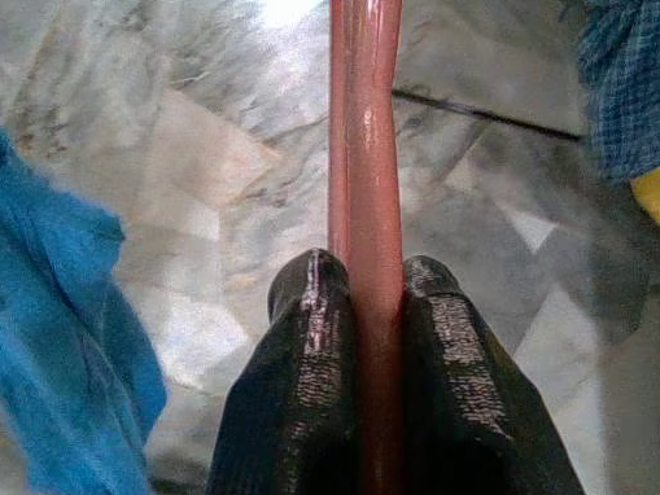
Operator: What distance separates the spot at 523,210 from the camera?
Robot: The distance from the camera to the spot at 523,210 is 1072 millimetres.
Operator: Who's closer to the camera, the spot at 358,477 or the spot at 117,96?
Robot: Comparing the spot at 358,477 and the spot at 117,96, the smaller distance from the camera belongs to the spot at 358,477.
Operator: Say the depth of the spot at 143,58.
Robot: In camera coordinates, the spot at 143,58 has a depth of 1199 millimetres.
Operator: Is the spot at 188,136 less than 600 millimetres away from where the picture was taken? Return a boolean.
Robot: false
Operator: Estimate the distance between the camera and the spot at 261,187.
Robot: From the viewpoint of this photo, the spot at 261,187 is 1021 millimetres away.
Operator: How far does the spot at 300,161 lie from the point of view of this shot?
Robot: Relative to the camera, the spot at 300,161 sits at a depth of 1073 millimetres.
